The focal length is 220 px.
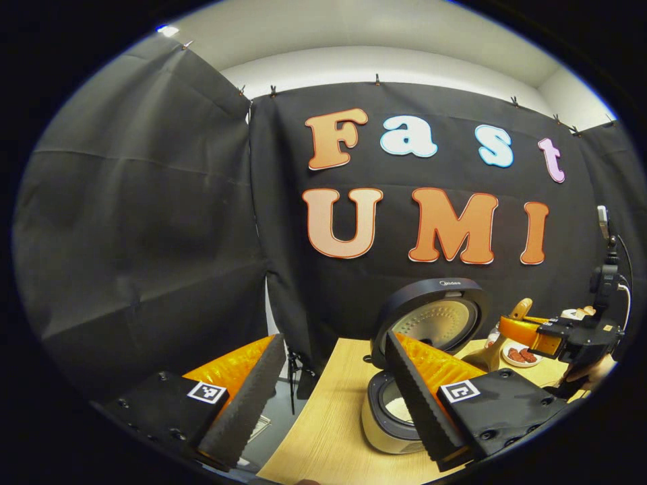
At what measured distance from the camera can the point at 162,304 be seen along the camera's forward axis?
0.45 meters

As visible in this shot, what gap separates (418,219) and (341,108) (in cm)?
67.5

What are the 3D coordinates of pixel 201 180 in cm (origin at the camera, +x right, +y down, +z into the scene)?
(-43.8, -25.4, 65.6)

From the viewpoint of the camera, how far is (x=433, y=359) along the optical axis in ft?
0.31

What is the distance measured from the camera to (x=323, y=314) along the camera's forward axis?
3.272ft

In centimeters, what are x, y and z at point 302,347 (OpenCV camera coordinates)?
(-12.0, 67.4, 107.9)

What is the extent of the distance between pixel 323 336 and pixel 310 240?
23.05 inches

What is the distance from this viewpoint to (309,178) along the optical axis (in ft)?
2.94

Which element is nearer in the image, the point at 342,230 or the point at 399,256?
the point at 399,256

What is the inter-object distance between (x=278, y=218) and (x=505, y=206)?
1.01 m

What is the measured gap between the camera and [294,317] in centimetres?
104.3

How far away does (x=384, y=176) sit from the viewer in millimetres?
791

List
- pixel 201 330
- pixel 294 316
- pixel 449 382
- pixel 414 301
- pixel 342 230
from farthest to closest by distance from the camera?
pixel 294 316 → pixel 342 230 → pixel 201 330 → pixel 414 301 → pixel 449 382

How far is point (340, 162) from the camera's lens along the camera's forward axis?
841 millimetres

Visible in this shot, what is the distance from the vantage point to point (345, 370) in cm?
60.9

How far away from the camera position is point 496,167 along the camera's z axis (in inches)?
25.40

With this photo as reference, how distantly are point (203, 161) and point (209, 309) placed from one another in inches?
23.61

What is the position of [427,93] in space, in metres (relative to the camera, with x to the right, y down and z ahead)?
(0.484, -0.805, 0.697)

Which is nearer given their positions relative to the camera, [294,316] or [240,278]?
[240,278]

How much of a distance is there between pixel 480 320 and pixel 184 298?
2.500ft

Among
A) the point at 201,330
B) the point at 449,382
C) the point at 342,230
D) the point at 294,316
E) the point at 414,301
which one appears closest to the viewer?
the point at 449,382

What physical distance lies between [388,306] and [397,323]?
0.151 feet
